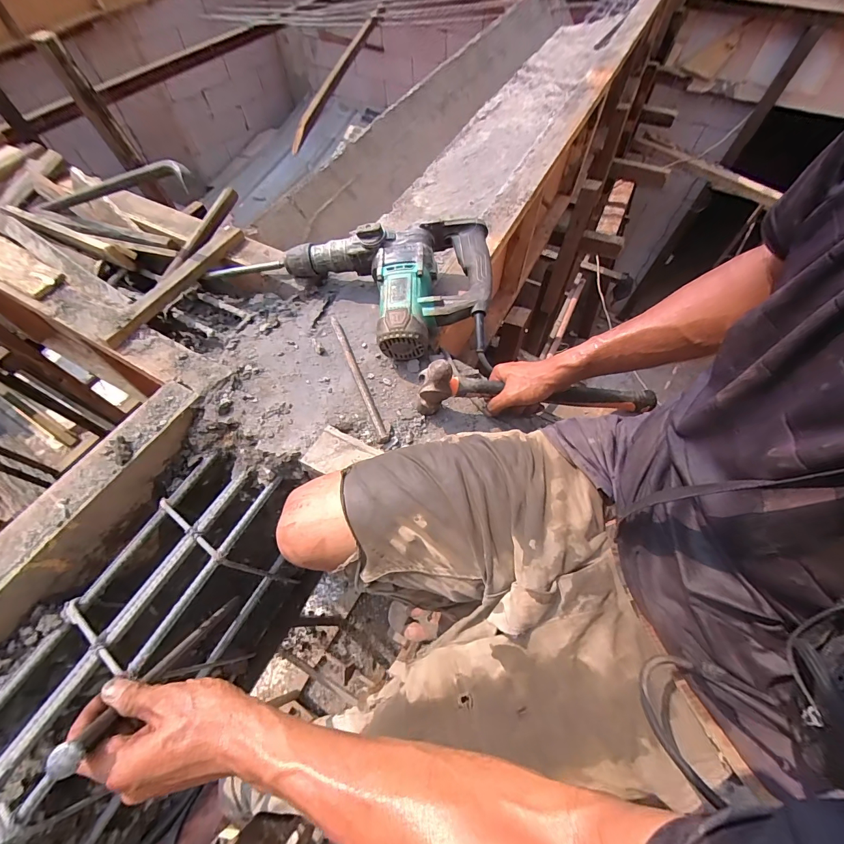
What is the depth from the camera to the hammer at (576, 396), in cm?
55.5
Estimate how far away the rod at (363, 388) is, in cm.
62.1
